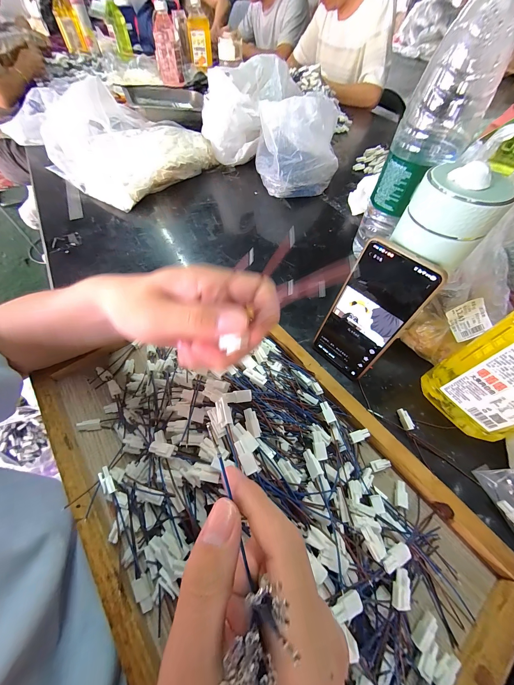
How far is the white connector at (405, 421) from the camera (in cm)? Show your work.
Opposite edges: (400, 408), (411, 431)
Real span ≈ 3.1 cm
Span in pixels = √((411 − 400)² + (431 − 408)²) = 25 px
Focal length ≈ 250 px
Depth = focal length × real span / span in pixels = 250 × 3.1 / 25 = 31.0 cm
